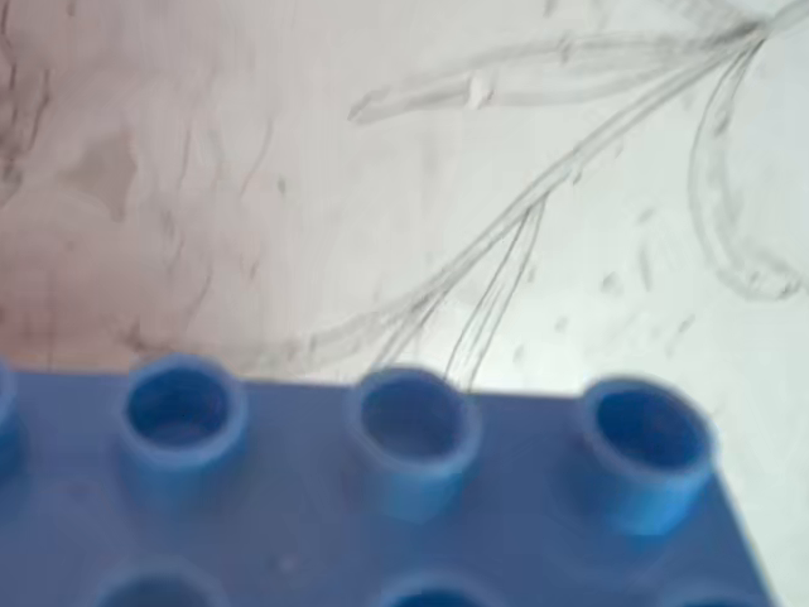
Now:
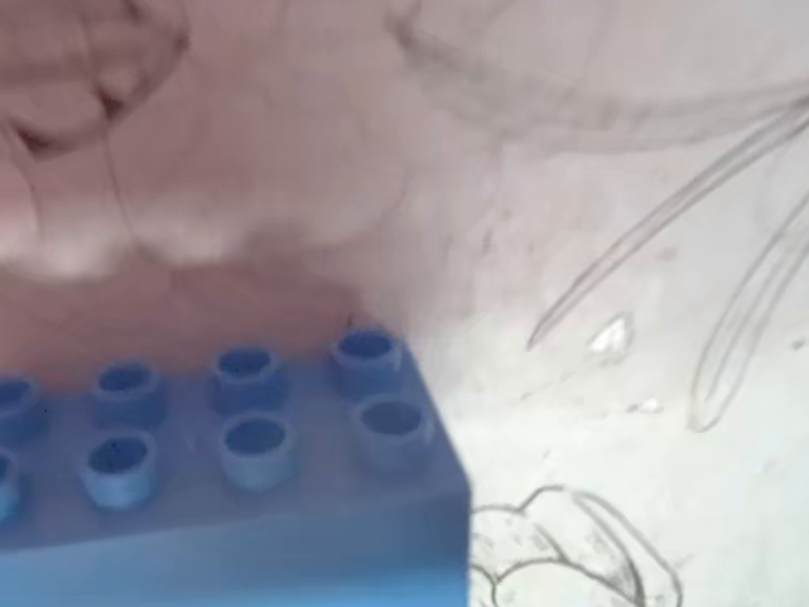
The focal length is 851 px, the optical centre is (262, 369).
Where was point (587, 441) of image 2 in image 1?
hidden
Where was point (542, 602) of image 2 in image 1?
out of view
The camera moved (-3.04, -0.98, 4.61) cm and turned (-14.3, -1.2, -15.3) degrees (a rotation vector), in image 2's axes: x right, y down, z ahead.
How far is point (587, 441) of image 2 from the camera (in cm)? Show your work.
Match in image 1: hidden, so can't triangulate
Depth by eye ≈ 13.6 cm
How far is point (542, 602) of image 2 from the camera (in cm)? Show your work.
Match in image 1: out of view, so can't triangulate
Depth by eye ≈ 15.3 cm
